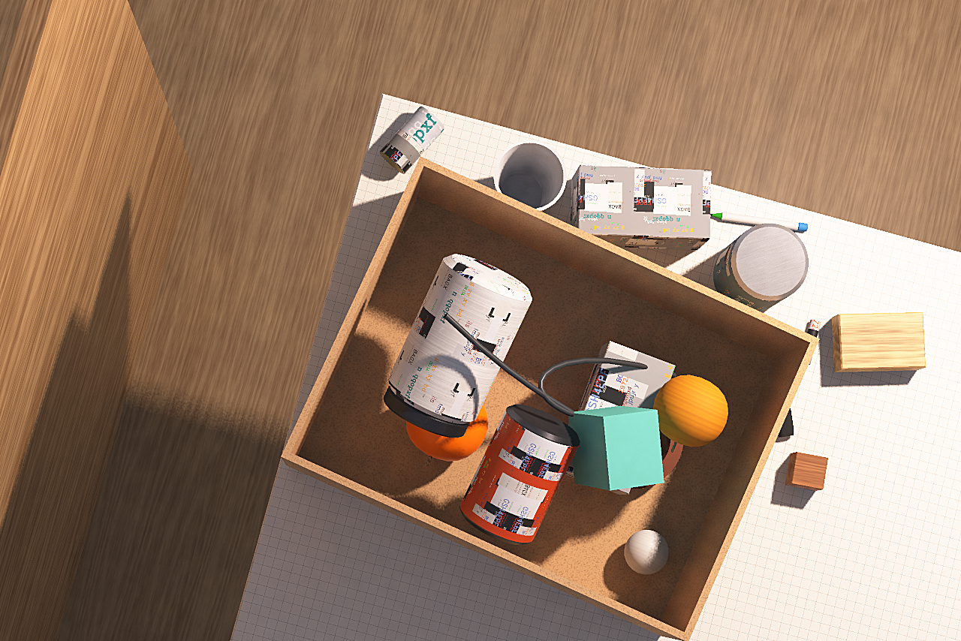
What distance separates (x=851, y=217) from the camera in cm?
305.2

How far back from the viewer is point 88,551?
2.936 meters

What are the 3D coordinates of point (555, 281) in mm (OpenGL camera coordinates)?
(74, 38, -2154)

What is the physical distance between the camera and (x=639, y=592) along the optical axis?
2125 mm

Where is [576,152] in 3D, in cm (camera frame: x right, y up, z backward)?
(9.5, 16.7, -217.3)

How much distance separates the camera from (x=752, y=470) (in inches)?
78.23

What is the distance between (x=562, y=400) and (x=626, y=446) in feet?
0.671

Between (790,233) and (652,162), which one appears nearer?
(790,233)

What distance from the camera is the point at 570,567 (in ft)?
6.969

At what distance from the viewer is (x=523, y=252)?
84.86 inches

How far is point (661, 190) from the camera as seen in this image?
209.6cm

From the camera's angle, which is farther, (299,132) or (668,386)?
(299,132)

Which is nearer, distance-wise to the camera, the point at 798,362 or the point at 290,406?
the point at 798,362

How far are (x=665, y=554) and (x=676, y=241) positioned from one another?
30.1 cm

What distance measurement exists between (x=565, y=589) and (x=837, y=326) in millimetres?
380

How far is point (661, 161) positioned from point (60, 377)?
1.039m

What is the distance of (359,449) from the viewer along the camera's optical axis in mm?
2124
